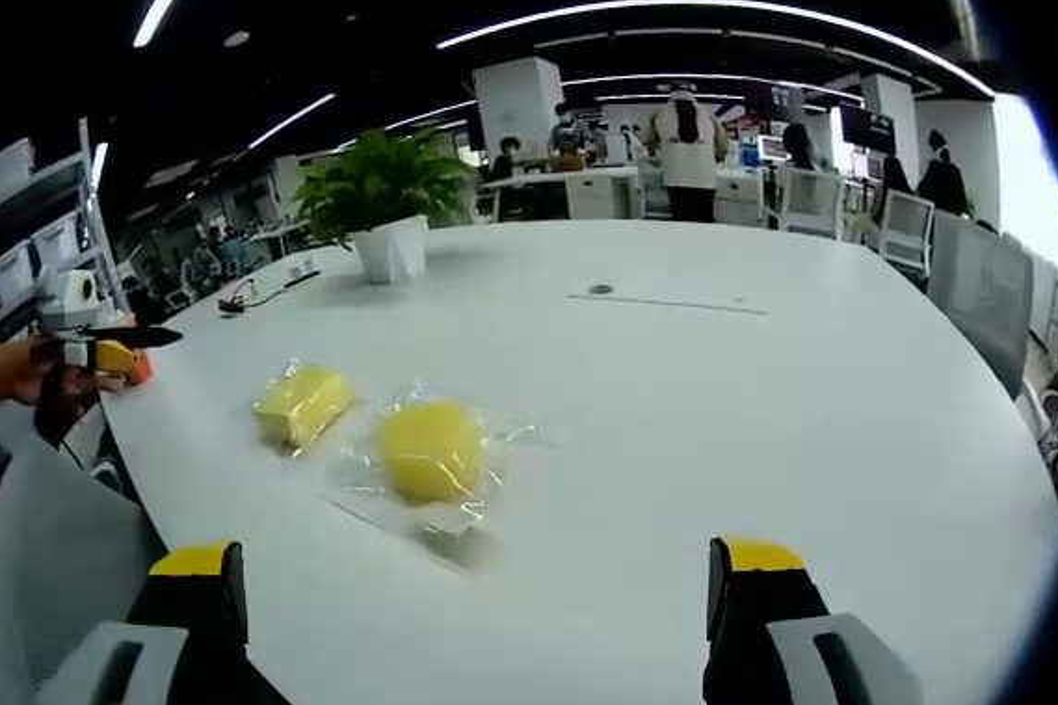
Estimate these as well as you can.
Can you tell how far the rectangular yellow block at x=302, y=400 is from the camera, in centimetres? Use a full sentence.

The distance between the lens and the rectangular yellow block at x=302, y=400 is 36 centimetres.

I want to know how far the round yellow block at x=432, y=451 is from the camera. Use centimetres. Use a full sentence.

From the viewpoint of this photo, the round yellow block at x=432, y=451 is 26 centimetres away.

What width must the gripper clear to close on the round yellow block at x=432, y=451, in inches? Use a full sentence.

The real width of the round yellow block at x=432, y=451 is roughly 3 inches.

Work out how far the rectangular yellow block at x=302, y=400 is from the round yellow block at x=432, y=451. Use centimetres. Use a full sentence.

The segment joining the rectangular yellow block at x=302, y=400 and the round yellow block at x=432, y=451 has a length of 17 centimetres.

